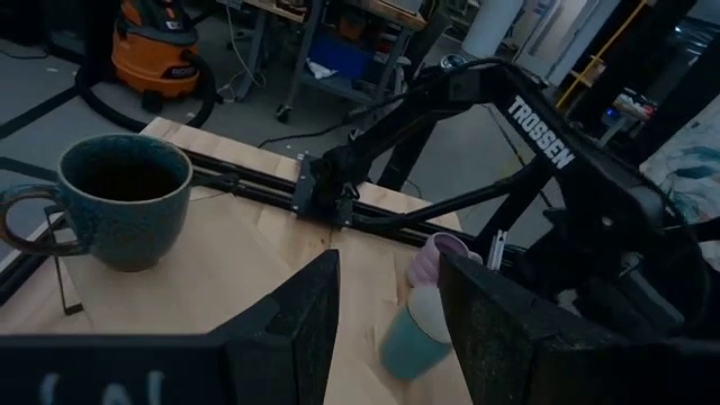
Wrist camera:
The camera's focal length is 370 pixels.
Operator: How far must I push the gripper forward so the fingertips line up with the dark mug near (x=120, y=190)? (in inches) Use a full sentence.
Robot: For the fingertips to be even with the dark mug near (x=120, y=190), the arm must advance 9.7 inches.
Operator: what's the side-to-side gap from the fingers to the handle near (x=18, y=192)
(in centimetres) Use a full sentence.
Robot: To line the gripper up with the handle near (x=18, y=192), it needs to move 26.7 centimetres left.
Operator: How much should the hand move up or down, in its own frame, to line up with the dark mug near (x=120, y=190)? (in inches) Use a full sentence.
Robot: The up/down offset of the dark mug near (x=120, y=190) from the tool axis, in the gripper's own frame, is 2.1 inches down.
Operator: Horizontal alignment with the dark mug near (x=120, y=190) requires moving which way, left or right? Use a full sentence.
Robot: For alignment with the dark mug near (x=120, y=190), the direction of travel is left.
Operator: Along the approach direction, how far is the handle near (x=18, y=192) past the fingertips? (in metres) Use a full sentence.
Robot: Along the tool axis, the handle near (x=18, y=192) sits beyond the tool tip by 0.159 metres.
